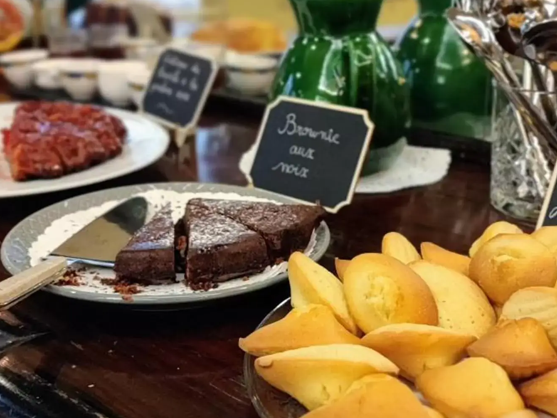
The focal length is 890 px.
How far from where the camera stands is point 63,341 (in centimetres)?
60

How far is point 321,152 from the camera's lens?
0.79 m

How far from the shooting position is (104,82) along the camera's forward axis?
123 centimetres

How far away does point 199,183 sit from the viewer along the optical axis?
0.80 metres

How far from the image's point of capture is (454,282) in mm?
535

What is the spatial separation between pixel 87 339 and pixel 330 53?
42 centimetres

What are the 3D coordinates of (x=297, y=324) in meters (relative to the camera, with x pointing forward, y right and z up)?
(0.49, 0.01, -0.06)

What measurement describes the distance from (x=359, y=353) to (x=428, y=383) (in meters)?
0.04

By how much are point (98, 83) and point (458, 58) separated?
1.72 feet

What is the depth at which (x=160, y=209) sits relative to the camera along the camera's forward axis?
733 mm

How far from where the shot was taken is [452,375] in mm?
444

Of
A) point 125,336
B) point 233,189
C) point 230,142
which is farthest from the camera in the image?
point 230,142

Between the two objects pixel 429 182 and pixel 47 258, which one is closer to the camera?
pixel 47 258

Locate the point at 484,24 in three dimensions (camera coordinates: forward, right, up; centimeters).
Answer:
(75, 17, 16)

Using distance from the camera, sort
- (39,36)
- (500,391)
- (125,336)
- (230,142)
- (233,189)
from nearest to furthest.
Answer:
(500,391) → (125,336) → (233,189) → (230,142) → (39,36)

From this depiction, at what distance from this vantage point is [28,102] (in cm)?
106

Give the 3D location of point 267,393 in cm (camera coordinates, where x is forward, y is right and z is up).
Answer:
(48, -1, -10)

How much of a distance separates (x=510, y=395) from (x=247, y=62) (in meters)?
0.86

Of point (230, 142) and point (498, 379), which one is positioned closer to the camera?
point (498, 379)

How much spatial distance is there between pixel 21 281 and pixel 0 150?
0.42 metres

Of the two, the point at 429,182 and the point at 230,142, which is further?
the point at 230,142

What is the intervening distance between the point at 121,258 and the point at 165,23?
1105mm

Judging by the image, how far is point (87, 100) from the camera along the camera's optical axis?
4.15 ft
